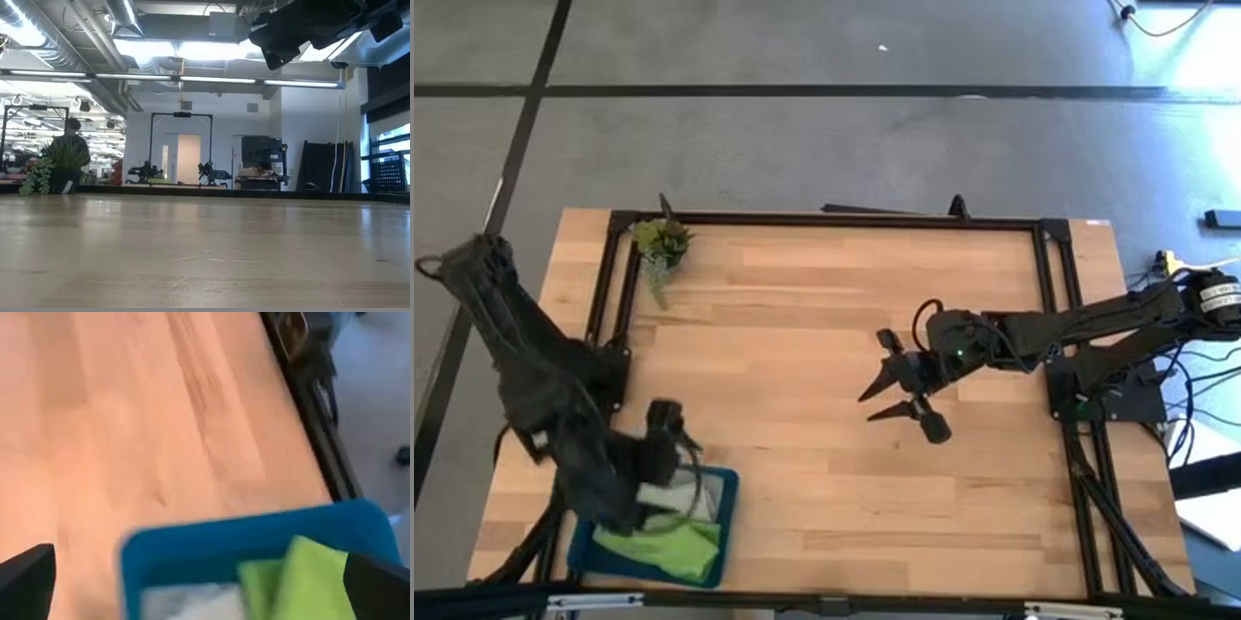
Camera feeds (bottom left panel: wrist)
Relative to the camera, the bin at x=239, y=529 sits at a depth of 29.5 cm.
To center on the bin at x=239, y=529, the arm must translate right.
